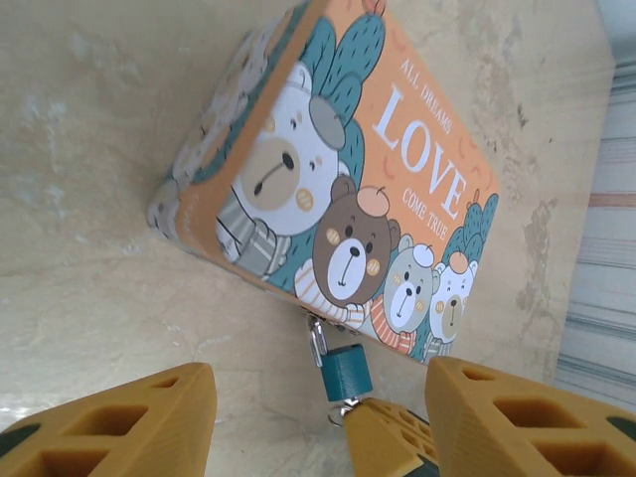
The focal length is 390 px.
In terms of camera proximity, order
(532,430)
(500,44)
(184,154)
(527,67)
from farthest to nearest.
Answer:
(527,67) > (500,44) > (184,154) > (532,430)

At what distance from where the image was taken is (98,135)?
16.2 cm

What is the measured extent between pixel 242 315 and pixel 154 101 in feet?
0.389

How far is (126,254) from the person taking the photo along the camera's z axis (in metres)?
0.174

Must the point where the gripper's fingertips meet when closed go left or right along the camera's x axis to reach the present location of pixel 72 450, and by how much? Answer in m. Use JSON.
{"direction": "left", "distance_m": 0.038}

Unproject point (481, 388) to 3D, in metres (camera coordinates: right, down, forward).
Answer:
(0.032, 0.029, 0.075)

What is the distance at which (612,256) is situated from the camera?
65.9 cm

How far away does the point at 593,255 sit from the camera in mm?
679

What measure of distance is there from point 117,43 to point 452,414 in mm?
184

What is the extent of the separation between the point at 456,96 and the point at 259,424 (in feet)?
1.011

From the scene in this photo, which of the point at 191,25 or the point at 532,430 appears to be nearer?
the point at 532,430

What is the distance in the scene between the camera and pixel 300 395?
0.253 m

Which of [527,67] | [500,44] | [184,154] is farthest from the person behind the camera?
[527,67]

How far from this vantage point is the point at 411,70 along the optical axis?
180 mm

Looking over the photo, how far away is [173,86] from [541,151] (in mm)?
471

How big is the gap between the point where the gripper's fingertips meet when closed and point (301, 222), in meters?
0.065

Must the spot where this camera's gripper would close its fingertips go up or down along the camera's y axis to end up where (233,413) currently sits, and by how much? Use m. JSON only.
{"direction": "down", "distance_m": 0.067}

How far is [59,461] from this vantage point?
0.059m

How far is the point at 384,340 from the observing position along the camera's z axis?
186 millimetres

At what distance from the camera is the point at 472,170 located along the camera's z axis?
0.748 feet

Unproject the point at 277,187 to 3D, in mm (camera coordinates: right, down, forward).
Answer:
(-13, -17, 136)

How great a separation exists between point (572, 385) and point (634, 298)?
6.81 inches

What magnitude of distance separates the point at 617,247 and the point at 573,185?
0.172m

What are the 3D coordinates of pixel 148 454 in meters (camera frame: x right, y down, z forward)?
(-0.026, 0.035, 0.061)

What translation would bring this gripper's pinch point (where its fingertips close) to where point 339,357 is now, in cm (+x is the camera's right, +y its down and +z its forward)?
(1.2, 2.8, 10.7)

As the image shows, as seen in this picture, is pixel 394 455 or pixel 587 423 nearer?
pixel 587 423

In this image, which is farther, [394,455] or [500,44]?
[500,44]
